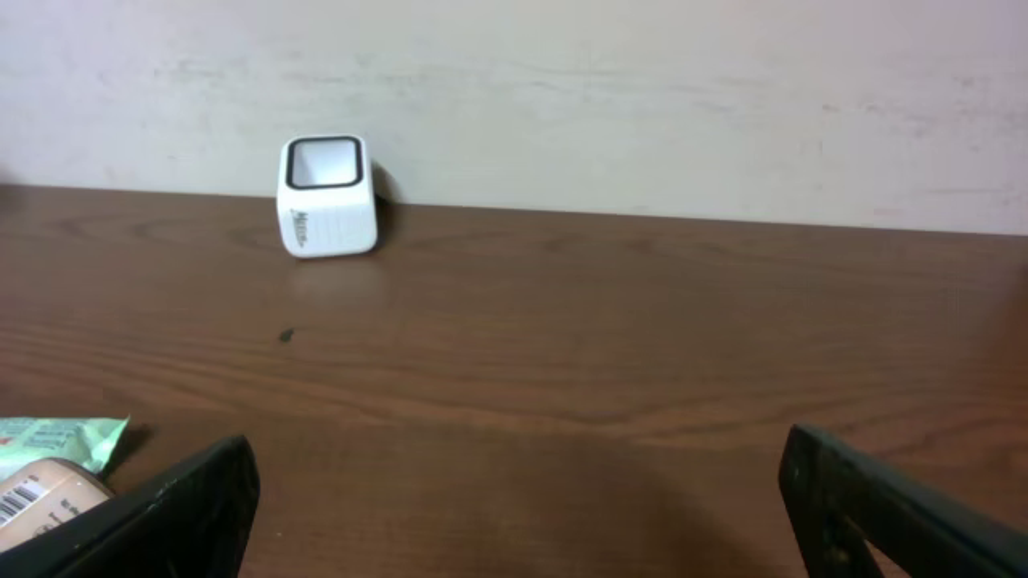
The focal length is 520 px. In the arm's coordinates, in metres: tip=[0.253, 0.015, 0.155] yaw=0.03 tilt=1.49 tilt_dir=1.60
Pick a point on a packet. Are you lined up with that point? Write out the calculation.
Packet: at (76, 440)
Going straight down, the gripper lands: below the image
Error right in the image ≈ -0.230 m
Error up in the image ≈ 0.132 m
Image right, in the arm's axes = (cos(yaw), sin(yaw)) = (cos(0.03), sin(0.03)) = (1.000, 0.030)
Image up, in the arm's axes = (-sin(yaw), cos(yaw)) = (-0.030, 1.000)
Move = error right * image right + error up * image up = -0.230 * (1.000, 0.030) + 0.132 * (-0.030, 1.000) = (-0.234, 0.125) m
Target = tip + move = (0.253, 0.015) + (-0.234, 0.125) = (0.019, 0.140) m
Length of the move = sqrt((-0.234)^2 + 0.125^2) = 0.265 m
Lined up (within 0.02 m)? 0.265 >= 0.02, so no
